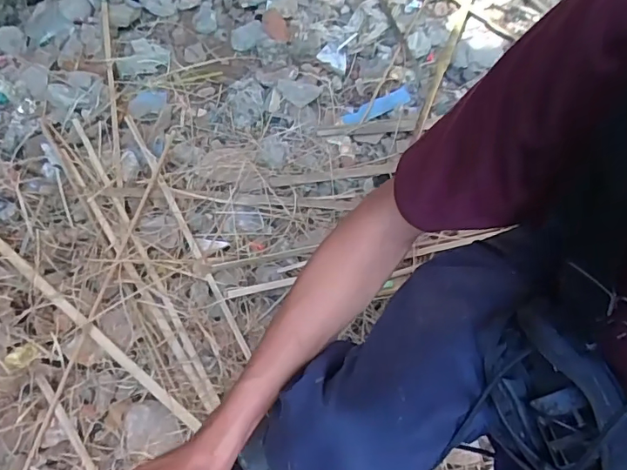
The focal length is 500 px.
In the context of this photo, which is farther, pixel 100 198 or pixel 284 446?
pixel 100 198

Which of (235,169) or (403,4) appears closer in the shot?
(235,169)

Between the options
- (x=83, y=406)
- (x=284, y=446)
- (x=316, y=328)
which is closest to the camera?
(x=284, y=446)

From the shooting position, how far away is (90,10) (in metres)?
1.291

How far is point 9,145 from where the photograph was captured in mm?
1133

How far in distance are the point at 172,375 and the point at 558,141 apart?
2.580ft

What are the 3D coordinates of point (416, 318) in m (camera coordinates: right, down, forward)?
(0.108, 0.087, 0.525)

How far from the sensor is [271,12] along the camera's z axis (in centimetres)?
135.4

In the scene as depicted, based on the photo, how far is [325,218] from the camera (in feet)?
3.540

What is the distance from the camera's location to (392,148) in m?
1.184

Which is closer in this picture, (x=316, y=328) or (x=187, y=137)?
(x=316, y=328)

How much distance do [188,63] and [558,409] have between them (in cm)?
117.5

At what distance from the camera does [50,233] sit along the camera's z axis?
100.3 centimetres

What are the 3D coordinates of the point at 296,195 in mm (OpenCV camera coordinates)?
(-37, -86, 1092)

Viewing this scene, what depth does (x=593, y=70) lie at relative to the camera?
273 millimetres

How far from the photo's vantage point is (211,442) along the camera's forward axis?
1.388ft

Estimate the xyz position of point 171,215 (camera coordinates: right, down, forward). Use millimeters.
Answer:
(-288, -40, 1021)

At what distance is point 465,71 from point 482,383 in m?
1.096

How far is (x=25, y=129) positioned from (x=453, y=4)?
119.6cm

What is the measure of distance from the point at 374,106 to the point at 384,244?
82.6 cm

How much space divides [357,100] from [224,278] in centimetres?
58.7

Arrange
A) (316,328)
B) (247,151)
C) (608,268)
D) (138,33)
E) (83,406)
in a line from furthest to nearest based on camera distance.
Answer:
(138,33) → (247,151) → (83,406) → (316,328) → (608,268)

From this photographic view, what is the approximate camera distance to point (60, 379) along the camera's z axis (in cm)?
90.4
